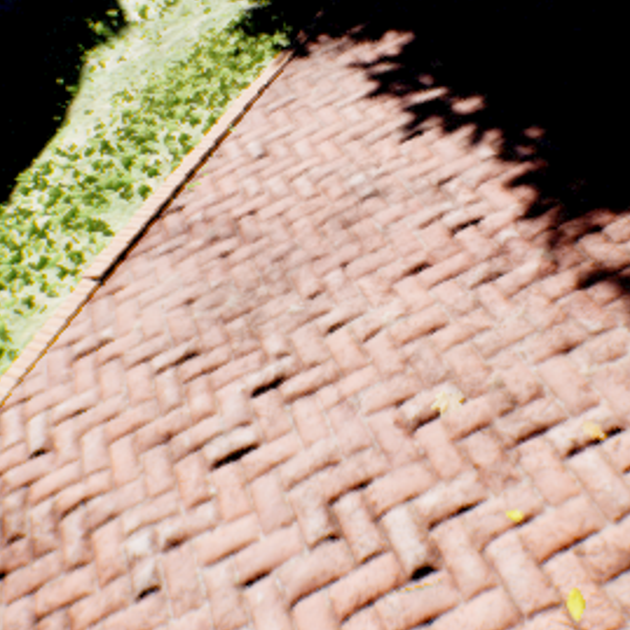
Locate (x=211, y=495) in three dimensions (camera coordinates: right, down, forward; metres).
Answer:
(-0.51, 0.86, 4.05)

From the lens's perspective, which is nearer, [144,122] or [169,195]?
[169,195]

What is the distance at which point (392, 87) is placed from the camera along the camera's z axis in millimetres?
6048

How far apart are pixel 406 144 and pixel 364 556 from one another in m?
3.02

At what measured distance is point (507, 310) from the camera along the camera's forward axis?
160 inches

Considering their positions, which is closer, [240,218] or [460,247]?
[460,247]

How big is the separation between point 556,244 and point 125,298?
299 cm

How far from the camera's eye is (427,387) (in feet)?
12.9

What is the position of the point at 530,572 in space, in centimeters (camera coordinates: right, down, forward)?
(86, 99, 318)

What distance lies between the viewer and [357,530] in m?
3.61

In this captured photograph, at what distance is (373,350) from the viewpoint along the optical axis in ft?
13.9

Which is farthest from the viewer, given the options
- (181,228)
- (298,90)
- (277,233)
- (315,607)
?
(298,90)

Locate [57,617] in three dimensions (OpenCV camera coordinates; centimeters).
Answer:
(-121, 138, 399)

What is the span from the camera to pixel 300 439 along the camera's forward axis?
4047 millimetres

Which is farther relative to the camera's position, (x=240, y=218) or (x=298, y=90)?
(x=298, y=90)

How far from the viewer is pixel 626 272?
3.91 metres

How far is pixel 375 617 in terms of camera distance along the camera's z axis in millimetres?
3345

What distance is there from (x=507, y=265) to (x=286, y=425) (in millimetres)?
1503

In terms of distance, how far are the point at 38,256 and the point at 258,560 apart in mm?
3732

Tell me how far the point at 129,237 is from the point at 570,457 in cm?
372

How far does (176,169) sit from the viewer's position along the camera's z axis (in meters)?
6.31

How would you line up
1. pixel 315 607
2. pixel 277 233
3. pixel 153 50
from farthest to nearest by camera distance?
1. pixel 153 50
2. pixel 277 233
3. pixel 315 607

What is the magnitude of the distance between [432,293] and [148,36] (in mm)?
6231
